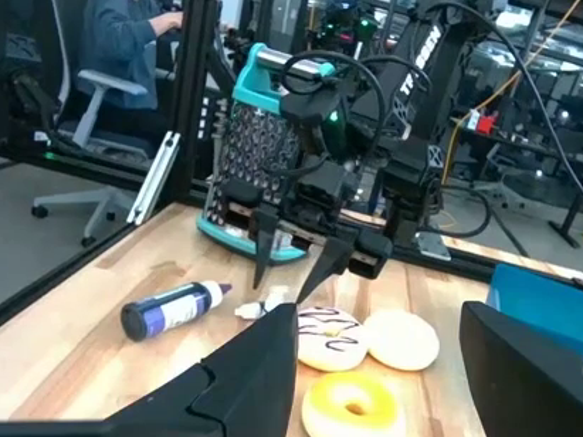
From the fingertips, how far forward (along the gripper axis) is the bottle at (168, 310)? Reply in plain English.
270 millimetres.
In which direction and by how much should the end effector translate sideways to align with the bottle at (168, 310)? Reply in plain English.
Roughly 171 millimetres to the left for the bottle at (168, 310).
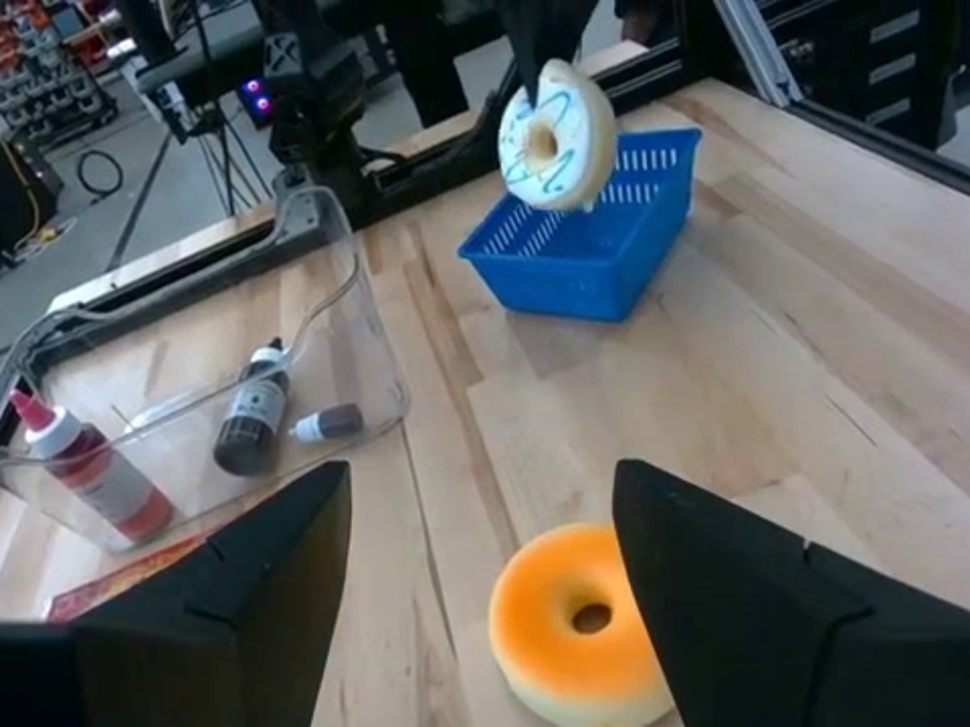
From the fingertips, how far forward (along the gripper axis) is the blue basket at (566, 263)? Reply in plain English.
289 millimetres.
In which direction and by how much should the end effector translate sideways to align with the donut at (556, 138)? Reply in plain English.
Roughly 63 millimetres to the right for the donut at (556, 138).
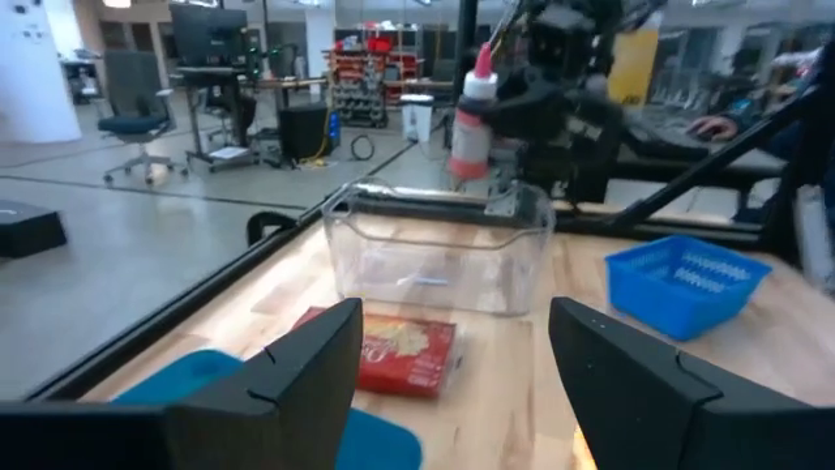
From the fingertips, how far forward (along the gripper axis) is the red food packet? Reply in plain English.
210 millimetres.
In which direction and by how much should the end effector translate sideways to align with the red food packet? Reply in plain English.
Roughly 23 millimetres to the left for the red food packet.
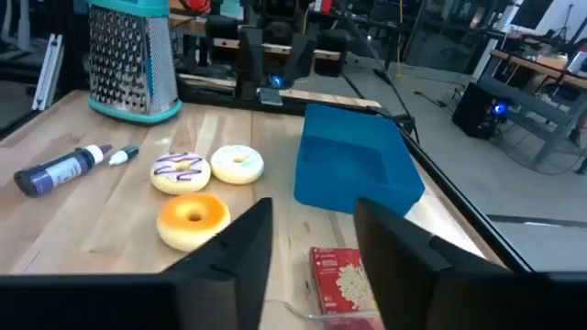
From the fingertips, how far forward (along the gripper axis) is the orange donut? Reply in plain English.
217 millimetres.
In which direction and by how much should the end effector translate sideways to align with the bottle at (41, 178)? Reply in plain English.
Roughly 309 millimetres to the left for the bottle at (41, 178).
